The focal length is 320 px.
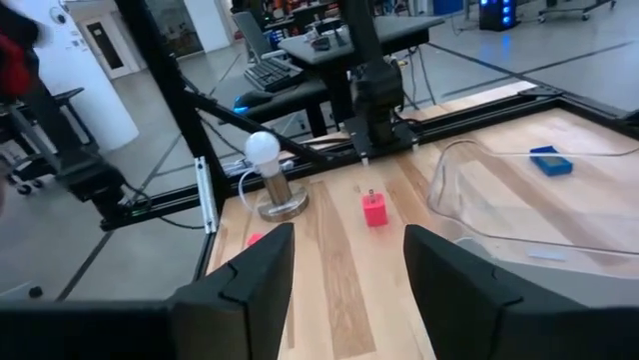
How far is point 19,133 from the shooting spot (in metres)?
3.458

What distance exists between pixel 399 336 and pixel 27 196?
15.838ft

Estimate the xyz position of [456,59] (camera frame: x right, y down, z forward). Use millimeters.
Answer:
(1583, -1399, 3697)

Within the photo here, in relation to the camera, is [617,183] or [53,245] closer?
[617,183]

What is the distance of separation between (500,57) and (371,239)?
12.323 feet

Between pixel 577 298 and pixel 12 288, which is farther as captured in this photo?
pixel 12 288

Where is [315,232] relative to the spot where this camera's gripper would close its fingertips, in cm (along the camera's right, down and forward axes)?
(-1.8, 6.7, 42.6)

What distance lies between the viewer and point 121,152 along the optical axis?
3.892 m

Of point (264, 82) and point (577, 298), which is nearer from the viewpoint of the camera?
point (577, 298)

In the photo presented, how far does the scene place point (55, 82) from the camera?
342.6 cm

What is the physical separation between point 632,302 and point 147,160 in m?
3.801

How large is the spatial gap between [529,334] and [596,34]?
180.40 inches

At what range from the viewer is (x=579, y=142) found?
21.72 inches

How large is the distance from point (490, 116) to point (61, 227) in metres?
3.404

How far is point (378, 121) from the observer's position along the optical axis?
657 millimetres

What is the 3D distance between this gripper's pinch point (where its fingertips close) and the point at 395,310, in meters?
0.312

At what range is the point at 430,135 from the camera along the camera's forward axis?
2.232 feet

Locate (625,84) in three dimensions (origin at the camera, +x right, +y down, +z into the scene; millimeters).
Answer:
(2261, -712, 2362)

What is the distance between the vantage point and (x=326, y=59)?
3.308ft

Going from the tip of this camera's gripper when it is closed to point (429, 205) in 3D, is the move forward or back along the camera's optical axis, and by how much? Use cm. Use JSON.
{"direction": "forward", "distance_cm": 24.0}

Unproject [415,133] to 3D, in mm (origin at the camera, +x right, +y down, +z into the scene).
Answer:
(208, -103, 696)

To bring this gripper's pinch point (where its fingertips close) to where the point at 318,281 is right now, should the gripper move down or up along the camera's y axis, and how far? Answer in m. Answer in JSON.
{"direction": "down", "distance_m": 0.120}

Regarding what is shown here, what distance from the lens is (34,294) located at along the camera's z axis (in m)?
2.026

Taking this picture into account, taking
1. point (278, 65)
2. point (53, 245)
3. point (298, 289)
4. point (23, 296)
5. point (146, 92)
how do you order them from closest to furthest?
1. point (298, 289)
2. point (278, 65)
3. point (23, 296)
4. point (53, 245)
5. point (146, 92)

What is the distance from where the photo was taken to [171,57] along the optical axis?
0.561 metres

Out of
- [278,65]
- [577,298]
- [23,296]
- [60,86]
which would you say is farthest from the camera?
[60,86]

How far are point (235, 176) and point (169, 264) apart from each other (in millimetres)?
1572
